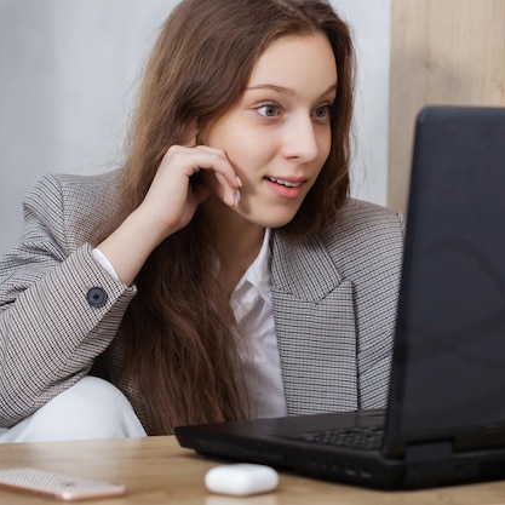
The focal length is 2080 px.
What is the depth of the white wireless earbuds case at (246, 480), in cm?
160.0
